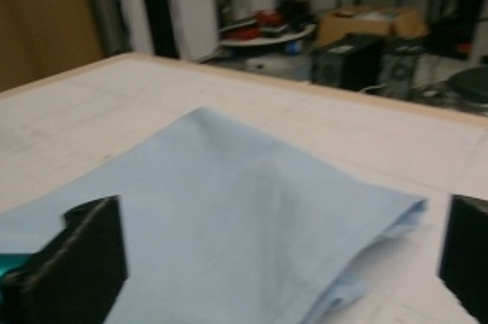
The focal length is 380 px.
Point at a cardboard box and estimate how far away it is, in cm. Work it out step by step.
Position in the image: (356, 19)
Opposite edges: (320, 27), (421, 18)
Size in pixels = sqrt((421 - 320)^2 + (27 - 18)^2) = 101 px
Physical size ≈ 68.6 cm
Distance = focal length * physical size / size in pixels = 380 * 68.6 / 101 = 258.1 cm
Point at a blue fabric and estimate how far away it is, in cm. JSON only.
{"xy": [252, 221], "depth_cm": 25.2}
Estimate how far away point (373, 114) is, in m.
0.417
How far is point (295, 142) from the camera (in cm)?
37.6
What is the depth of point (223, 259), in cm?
23.5
